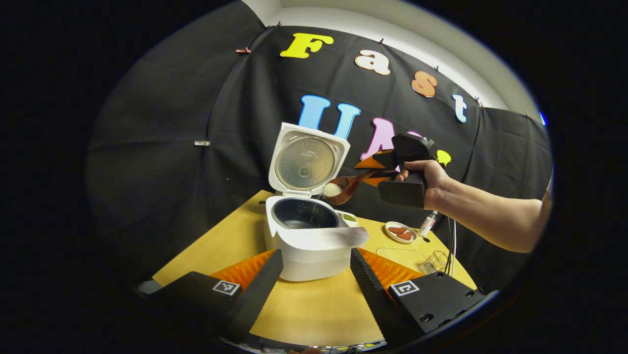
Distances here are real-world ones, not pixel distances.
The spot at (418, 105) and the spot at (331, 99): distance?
56 cm
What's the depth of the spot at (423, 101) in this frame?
71 cm
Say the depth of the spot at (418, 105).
72 cm
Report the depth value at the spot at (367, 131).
79 cm
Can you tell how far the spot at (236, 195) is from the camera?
89 cm
